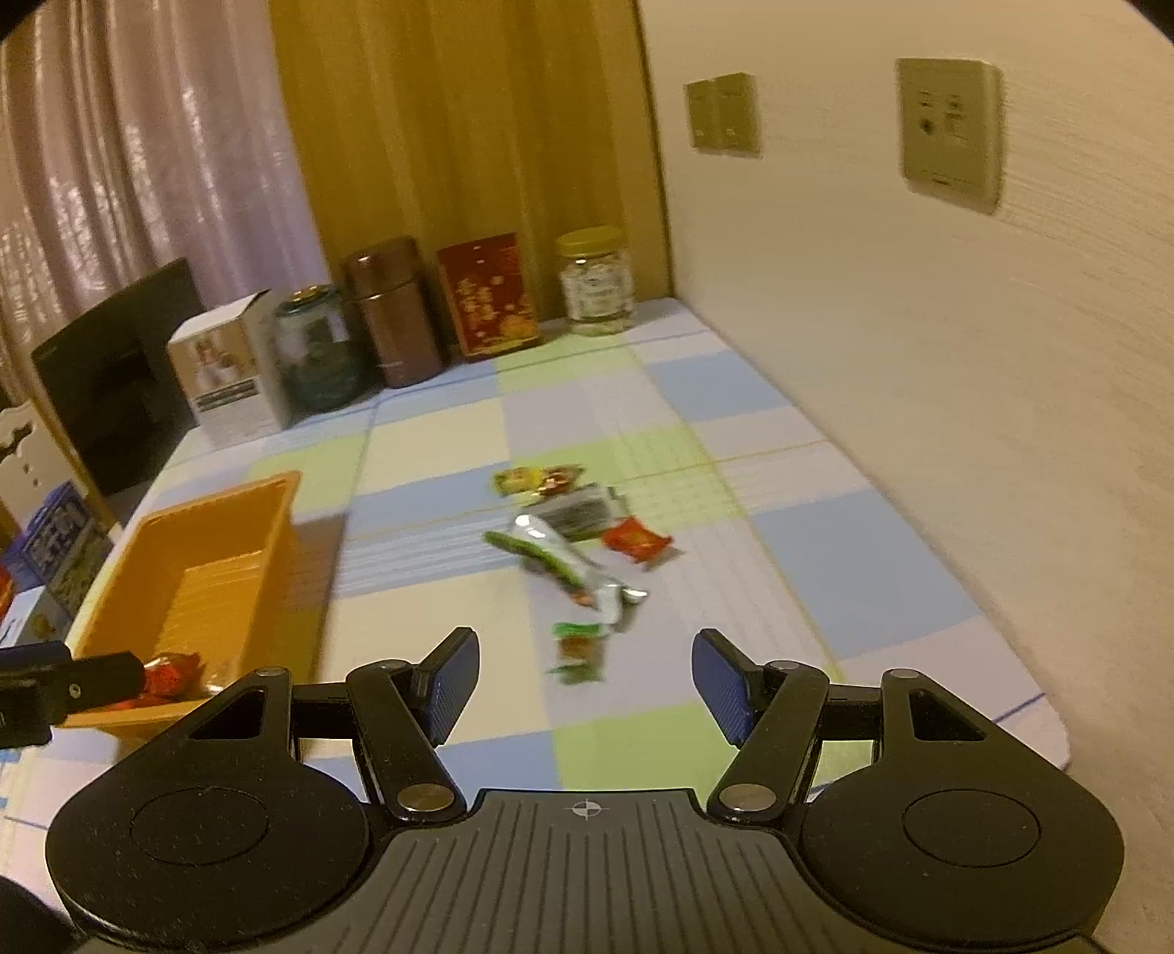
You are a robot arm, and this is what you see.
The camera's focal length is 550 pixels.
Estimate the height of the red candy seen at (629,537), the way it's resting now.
~0.015 m
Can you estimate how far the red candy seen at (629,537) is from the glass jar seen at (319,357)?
~0.523 m
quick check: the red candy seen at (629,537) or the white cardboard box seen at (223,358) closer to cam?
The red candy
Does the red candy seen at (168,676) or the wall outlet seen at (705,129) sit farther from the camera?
The wall outlet
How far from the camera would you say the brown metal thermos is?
~0.637 m
